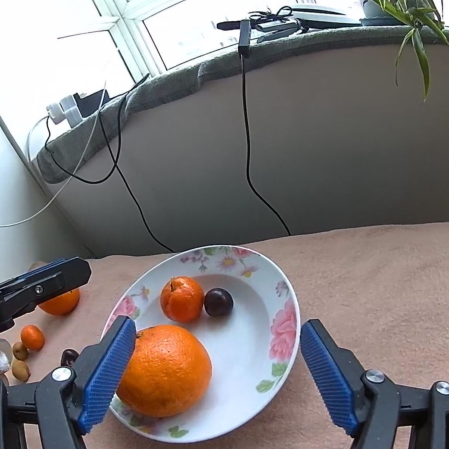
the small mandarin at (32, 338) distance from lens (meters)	0.287
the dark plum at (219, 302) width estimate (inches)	1.0
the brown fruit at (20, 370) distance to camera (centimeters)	25.9
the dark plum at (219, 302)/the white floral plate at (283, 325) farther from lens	dark plum
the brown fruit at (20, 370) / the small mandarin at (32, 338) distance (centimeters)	5.1
